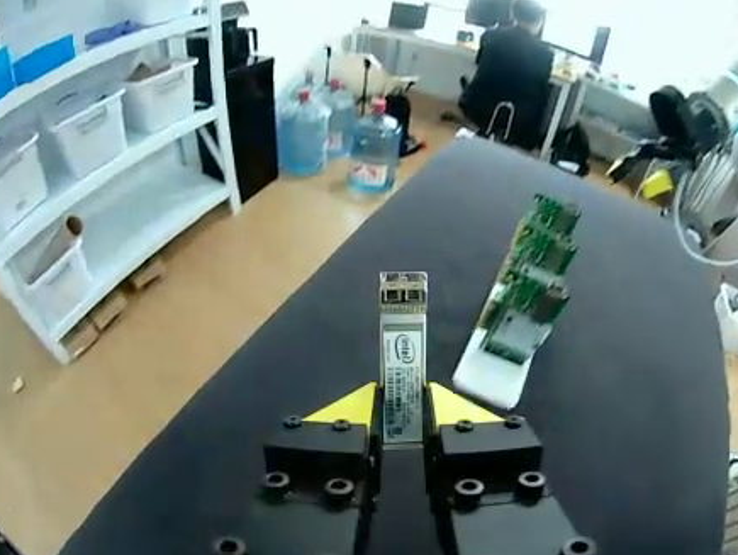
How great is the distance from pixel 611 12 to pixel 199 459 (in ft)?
10.92

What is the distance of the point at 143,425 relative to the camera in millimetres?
968

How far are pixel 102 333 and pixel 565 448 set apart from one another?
1.58 m

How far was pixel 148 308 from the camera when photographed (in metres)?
1.29

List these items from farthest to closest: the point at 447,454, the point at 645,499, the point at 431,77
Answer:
the point at 431,77 → the point at 645,499 → the point at 447,454

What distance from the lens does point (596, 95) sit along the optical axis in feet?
7.12

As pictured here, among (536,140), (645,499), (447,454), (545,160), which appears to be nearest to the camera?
(447,454)

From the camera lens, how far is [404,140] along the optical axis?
2.18m

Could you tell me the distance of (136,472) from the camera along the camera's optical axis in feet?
0.88

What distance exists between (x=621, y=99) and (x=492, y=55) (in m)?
1.43

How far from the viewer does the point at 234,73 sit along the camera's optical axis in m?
1.35

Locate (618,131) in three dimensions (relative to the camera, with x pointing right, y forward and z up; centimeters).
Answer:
(189.3, 207.1, 109.8)

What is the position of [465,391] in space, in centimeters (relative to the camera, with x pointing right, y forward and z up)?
(10.4, 37.1, -12.7)

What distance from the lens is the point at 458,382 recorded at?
0.38m

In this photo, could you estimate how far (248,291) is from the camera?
1396 mm

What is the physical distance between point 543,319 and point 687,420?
1.061 ft

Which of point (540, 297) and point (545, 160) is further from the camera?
point (545, 160)

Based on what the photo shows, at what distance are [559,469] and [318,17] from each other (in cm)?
280.0

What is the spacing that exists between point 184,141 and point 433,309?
5.766 feet

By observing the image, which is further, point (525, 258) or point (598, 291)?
point (598, 291)

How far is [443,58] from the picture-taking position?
2.83 metres

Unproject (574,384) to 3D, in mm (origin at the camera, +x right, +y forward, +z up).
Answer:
(249, 375, -137)

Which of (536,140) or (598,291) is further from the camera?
(536,140)
